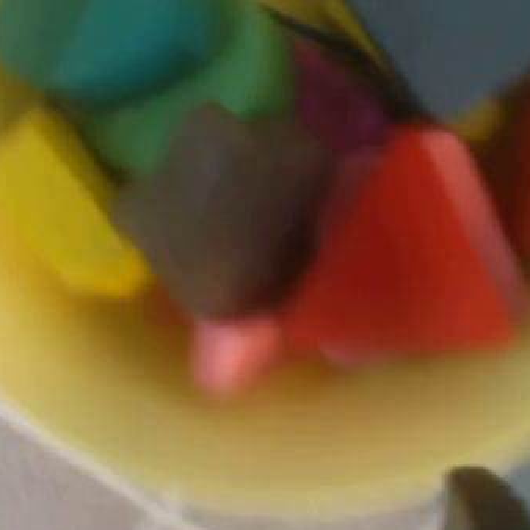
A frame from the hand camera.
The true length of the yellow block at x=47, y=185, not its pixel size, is 3.2 cm.
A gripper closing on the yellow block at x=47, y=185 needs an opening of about 1.6 cm.
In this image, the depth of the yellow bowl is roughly 15.1 cm.
